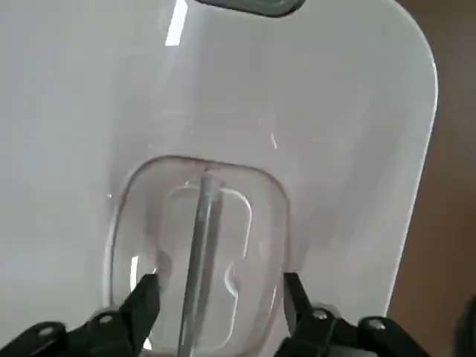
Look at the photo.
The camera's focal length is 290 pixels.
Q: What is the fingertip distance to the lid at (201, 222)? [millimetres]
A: 34
